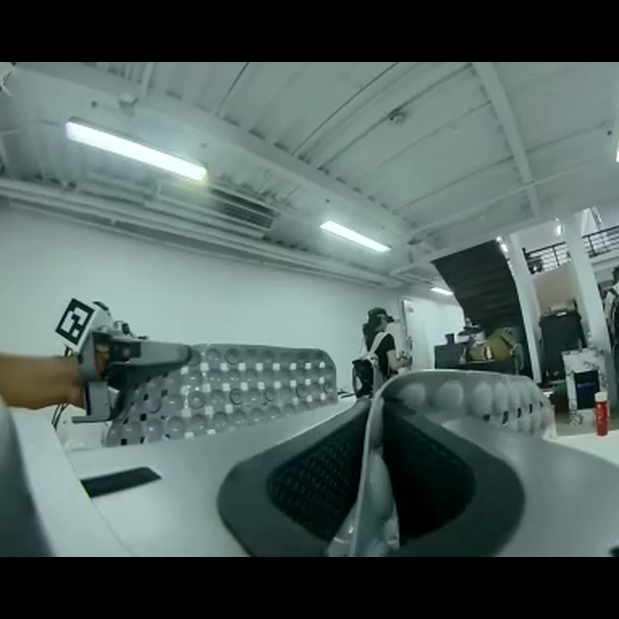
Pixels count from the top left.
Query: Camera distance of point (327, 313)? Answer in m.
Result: About 4.14 metres from the camera.
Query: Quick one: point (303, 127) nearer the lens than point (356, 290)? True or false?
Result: true
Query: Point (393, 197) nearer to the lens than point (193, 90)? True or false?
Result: false
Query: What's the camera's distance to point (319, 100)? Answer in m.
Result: Approximately 1.45 metres.
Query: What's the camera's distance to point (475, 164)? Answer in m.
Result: It's roughly 1.84 metres from the lens.
